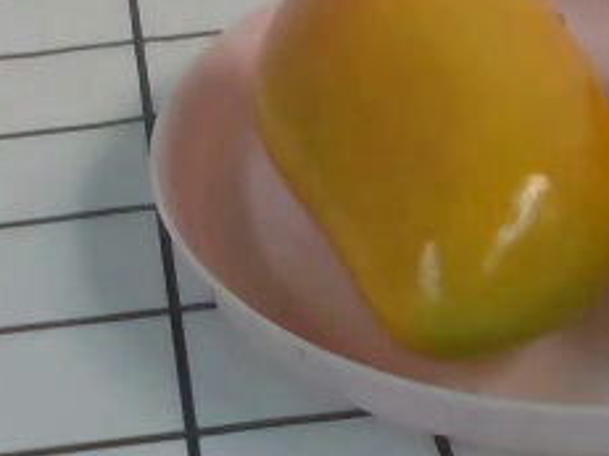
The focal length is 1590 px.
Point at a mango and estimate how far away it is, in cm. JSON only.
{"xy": [431, 114], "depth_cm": 30.1}
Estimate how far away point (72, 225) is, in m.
0.370
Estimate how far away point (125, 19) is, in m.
0.441
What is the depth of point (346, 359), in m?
0.318
